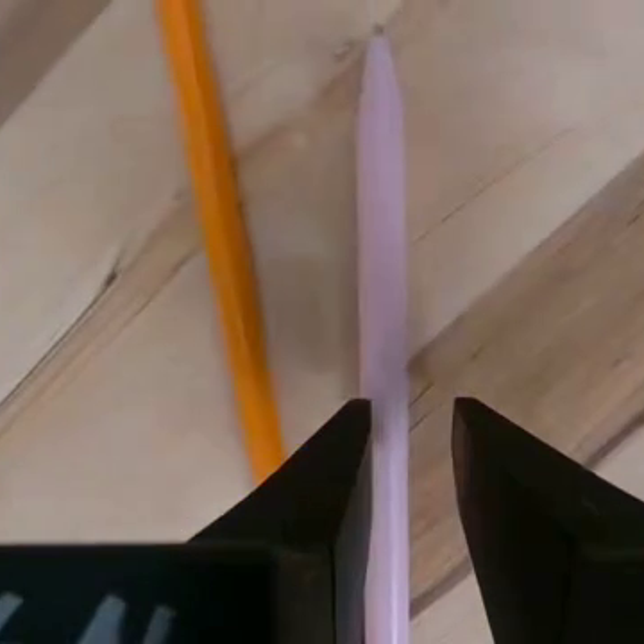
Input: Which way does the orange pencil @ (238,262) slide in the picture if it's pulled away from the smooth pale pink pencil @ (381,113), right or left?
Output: left
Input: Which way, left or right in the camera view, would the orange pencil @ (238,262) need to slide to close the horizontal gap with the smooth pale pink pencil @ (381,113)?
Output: right
